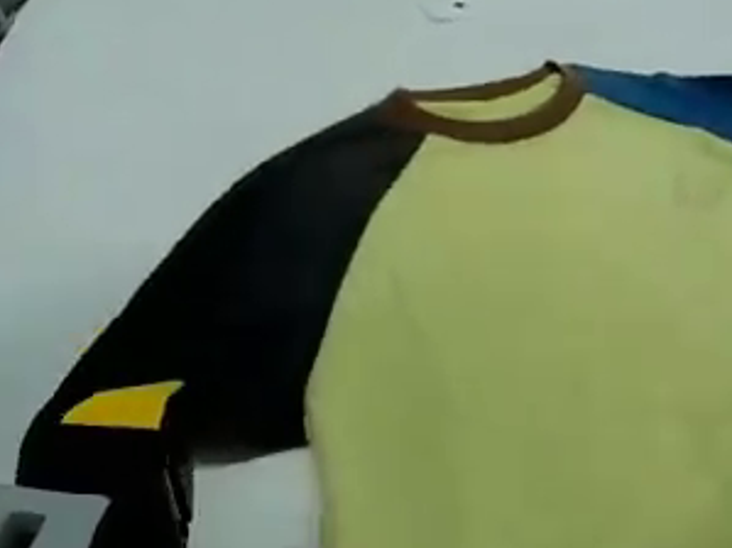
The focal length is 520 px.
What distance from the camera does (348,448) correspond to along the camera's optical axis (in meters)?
0.193

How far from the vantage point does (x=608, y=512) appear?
0.168 m

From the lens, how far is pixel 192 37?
401 millimetres

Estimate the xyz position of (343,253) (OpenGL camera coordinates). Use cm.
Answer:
(-1.1, 1.0, -25.2)

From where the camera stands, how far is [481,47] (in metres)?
0.366

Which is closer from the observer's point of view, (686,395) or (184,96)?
(686,395)

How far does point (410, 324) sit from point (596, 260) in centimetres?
9.7

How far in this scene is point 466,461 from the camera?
189 millimetres

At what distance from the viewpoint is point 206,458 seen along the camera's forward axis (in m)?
0.199

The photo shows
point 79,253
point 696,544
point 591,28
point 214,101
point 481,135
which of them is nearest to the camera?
point 696,544

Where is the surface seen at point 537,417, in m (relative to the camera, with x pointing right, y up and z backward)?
(0.066, -0.060, -0.196)

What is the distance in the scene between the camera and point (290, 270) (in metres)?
0.245

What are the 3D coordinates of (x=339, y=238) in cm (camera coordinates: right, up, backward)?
(-1.3, 1.7, -25.8)

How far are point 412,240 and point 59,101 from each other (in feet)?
1.051

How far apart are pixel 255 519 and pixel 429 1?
1.390 feet

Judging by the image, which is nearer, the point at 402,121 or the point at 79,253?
the point at 79,253

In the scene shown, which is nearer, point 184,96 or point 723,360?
point 723,360

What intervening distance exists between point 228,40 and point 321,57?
3.64 inches

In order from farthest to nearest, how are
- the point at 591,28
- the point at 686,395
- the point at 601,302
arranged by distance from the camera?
the point at 591,28 > the point at 601,302 > the point at 686,395

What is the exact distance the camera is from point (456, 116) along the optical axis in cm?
30.6

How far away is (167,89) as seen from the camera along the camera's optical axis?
1.164ft

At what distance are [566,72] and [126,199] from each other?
1.004ft

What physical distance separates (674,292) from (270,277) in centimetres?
19.3
